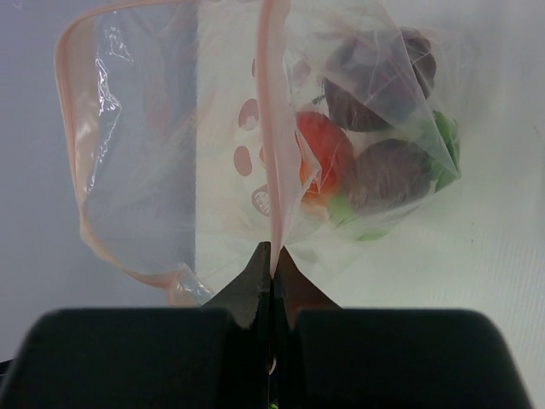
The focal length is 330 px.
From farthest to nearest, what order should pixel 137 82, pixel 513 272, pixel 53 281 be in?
pixel 53 281
pixel 137 82
pixel 513 272

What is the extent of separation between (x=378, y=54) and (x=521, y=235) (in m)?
0.21

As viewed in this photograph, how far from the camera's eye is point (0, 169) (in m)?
0.52

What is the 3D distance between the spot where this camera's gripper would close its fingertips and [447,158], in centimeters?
24.5

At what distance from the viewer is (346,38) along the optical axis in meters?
0.32

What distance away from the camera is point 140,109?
1.511ft

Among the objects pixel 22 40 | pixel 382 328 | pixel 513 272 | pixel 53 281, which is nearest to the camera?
pixel 382 328

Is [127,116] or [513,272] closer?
[513,272]

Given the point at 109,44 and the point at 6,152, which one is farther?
the point at 6,152

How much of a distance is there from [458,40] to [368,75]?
9.2 centimetres

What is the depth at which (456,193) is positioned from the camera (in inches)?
12.66

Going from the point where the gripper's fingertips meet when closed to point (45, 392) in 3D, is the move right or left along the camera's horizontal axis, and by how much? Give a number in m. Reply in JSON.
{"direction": "left", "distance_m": 0.018}

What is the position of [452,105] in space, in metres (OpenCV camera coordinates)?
(0.170, -0.099, 0.318)

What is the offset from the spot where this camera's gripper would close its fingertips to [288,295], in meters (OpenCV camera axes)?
(0.005, 0.003, -0.062)

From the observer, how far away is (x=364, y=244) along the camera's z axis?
39.7 centimetres

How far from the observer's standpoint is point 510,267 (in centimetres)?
29.3

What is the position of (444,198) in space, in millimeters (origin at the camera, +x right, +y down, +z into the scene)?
(168, -10, 330)

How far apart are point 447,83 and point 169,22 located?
34.9 cm

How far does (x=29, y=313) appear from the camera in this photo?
567mm

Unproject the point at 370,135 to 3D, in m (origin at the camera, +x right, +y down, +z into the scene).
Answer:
(0.088, -0.068, 0.312)

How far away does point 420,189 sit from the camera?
0.32 metres

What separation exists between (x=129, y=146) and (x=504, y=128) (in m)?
0.45

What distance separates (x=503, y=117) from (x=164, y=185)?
15.78 inches

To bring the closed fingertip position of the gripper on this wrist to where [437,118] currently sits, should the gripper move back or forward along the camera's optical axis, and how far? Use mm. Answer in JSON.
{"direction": "forward", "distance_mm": 168}

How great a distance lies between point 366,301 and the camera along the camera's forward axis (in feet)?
1.34

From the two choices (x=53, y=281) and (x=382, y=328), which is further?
(x=53, y=281)

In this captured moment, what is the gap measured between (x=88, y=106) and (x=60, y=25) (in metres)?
0.19
